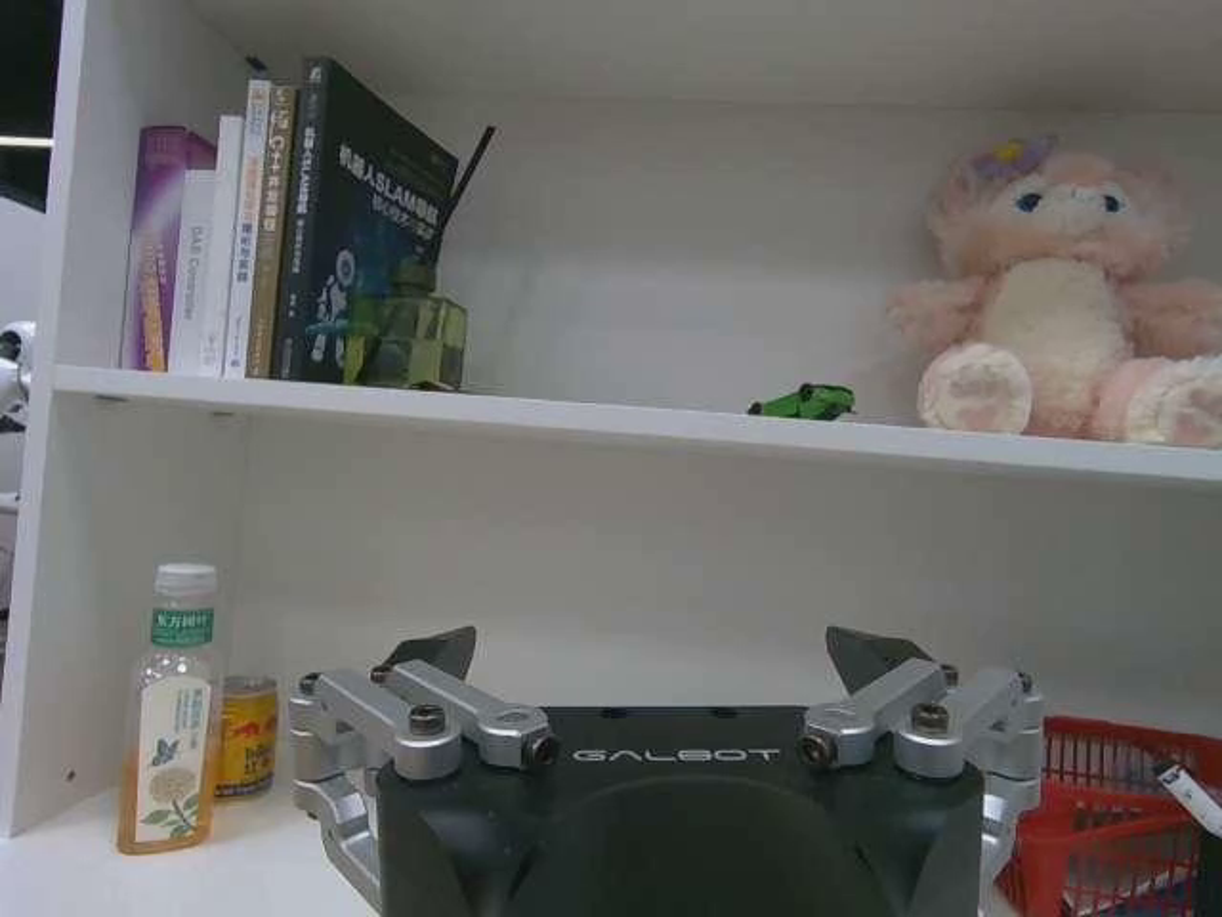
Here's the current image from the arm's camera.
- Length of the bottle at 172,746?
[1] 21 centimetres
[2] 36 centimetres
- 1
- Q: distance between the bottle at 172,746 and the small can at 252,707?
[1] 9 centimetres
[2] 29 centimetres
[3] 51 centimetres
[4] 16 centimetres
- 1
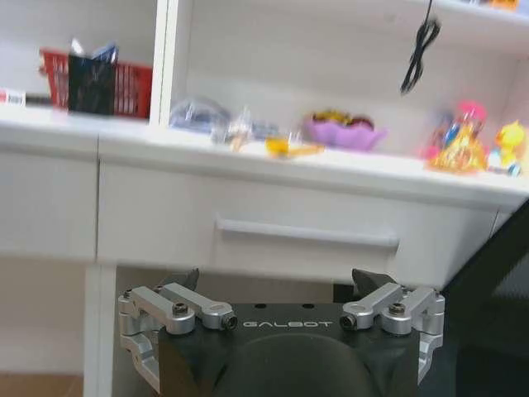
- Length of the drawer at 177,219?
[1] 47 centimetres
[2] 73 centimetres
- 1
